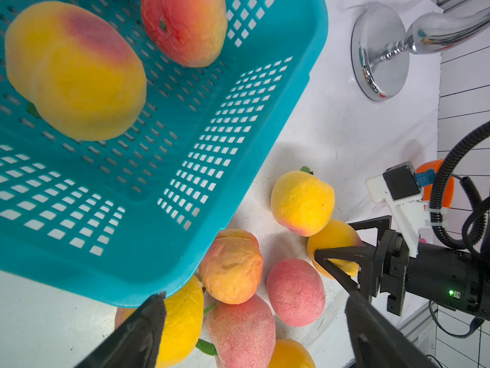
Left or right: where is the basket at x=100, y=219 relative to the jaws?
=> It's left for the basket.
The pink-orange peach at x=184, y=24: offset from the fingertips, in the hand frame? (Unit: millimeters)
=> 51 millimeters to the left, 119 millimeters up and 130 millimeters forward to reach the pink-orange peach at x=184, y=24.
Estimate how far from the lens the basket is. (Unit: millimeters)
=> That's 152 millimeters.
